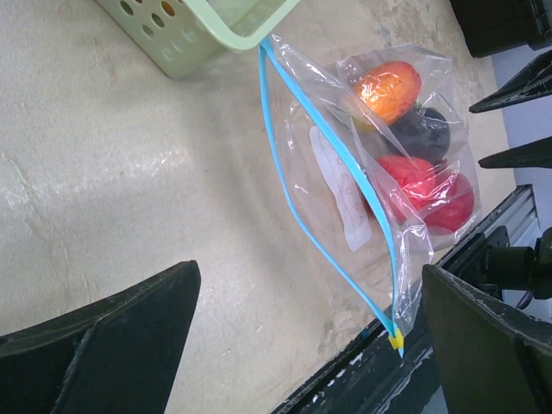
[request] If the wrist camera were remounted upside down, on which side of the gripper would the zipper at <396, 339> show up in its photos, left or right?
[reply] left
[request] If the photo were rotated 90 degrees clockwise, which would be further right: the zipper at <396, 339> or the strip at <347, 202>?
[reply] the strip
